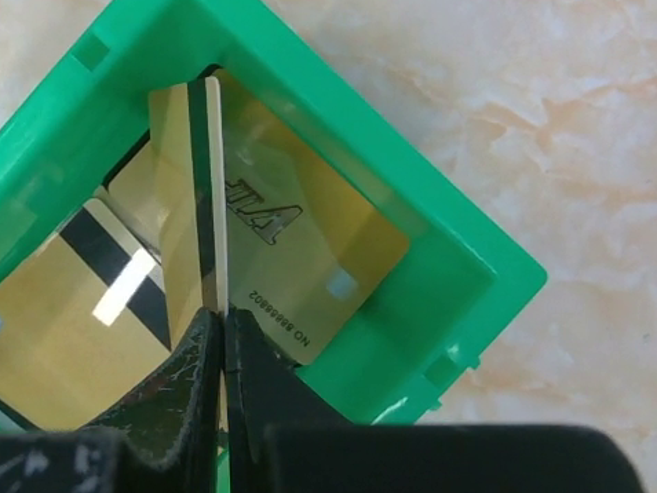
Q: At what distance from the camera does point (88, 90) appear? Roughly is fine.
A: 13 centimetres
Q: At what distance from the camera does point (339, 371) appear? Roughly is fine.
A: 18 centimetres
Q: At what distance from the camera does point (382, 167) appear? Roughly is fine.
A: 14 centimetres
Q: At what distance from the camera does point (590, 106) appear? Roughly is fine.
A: 23 centimetres
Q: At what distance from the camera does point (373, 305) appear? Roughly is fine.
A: 19 centimetres
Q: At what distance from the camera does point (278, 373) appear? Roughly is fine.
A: 10 centimetres
